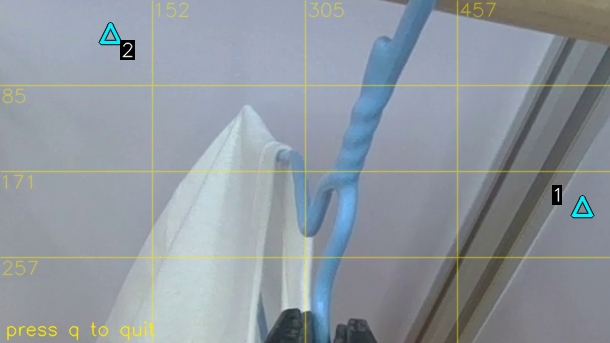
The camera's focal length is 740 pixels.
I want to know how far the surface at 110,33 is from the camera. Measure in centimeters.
34.9 centimetres
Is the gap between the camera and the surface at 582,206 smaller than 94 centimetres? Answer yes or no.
yes
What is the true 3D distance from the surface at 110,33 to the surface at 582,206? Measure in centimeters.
24.8 centimetres
